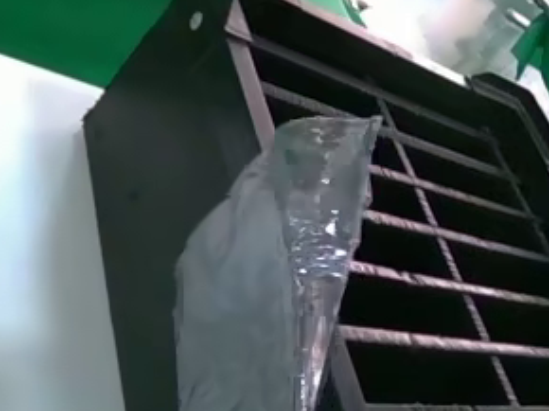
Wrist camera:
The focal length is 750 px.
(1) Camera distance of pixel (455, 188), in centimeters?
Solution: ~52.5 cm
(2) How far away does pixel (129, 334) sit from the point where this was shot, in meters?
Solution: ~0.402 m
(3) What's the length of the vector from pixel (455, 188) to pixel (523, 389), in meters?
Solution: ~0.150 m
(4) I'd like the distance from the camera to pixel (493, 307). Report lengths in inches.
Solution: ~17.6 in
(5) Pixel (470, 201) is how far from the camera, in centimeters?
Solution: ~49.8 cm
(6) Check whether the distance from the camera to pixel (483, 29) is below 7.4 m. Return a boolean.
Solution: true
